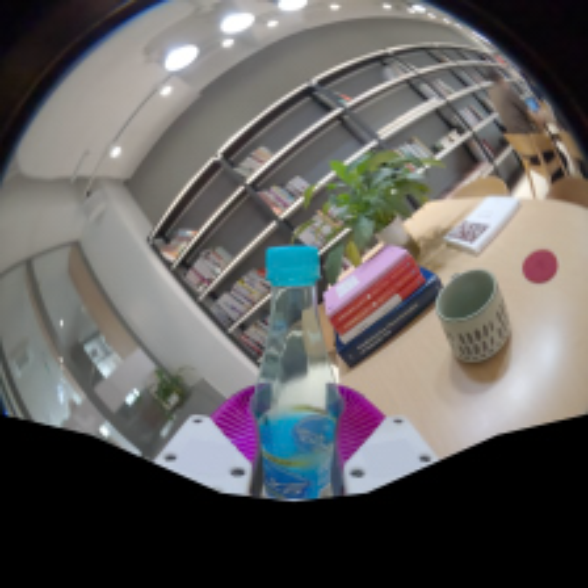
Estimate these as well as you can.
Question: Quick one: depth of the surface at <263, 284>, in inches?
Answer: 81.8 inches

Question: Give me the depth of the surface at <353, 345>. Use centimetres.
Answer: 43.8 centimetres

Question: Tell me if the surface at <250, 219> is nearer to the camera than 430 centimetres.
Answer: yep

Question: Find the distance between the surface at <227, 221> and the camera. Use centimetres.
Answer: 208.8 centimetres

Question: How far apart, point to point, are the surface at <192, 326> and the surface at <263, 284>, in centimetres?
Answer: 82.4 centimetres

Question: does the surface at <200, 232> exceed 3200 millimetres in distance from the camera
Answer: nope

